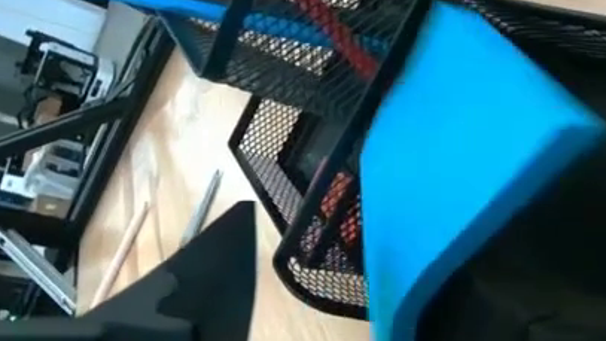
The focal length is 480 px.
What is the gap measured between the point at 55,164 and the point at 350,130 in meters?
4.95

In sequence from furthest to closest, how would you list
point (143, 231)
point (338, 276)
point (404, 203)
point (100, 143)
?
1. point (100, 143)
2. point (143, 231)
3. point (338, 276)
4. point (404, 203)

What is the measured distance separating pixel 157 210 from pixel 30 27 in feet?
16.49

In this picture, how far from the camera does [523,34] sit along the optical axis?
15.0 centimetres

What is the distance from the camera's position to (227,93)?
0.37 metres

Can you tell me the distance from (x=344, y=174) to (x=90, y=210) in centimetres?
57.6

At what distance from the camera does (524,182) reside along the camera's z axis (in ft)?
0.22

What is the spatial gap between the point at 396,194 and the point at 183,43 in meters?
0.10

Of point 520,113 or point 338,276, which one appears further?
point 338,276

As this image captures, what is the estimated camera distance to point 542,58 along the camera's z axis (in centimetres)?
15.8

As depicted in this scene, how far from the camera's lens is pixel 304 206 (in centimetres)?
14.9

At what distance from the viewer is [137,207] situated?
480mm

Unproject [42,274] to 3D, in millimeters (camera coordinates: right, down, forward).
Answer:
(-327, 130, 590)

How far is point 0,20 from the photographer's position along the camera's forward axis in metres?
4.37

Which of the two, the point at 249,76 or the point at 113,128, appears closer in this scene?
the point at 249,76

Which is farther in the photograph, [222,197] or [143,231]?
[143,231]

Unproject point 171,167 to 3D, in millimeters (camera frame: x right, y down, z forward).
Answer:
(-119, -3, 431)

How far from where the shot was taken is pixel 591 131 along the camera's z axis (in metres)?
0.06

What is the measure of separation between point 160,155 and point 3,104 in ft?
16.81

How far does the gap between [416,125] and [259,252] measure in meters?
0.18

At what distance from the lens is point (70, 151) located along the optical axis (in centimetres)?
448.6

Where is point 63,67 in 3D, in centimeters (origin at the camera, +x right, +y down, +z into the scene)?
(-251.9, -107.6, 482.6)

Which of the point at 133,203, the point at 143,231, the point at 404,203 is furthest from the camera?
the point at 133,203
